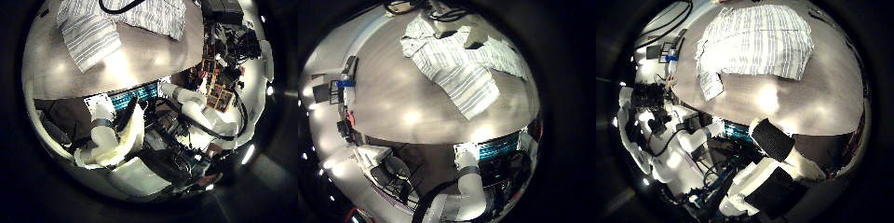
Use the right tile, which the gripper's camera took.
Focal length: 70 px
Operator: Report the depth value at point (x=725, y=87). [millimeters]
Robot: 348
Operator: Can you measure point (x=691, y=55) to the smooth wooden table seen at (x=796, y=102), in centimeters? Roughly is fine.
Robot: 86
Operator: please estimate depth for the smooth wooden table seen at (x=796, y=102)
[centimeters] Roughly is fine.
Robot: 22
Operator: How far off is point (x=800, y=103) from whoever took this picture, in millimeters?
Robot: 213
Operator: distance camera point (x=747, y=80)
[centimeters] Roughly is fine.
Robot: 29
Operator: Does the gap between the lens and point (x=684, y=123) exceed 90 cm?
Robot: yes
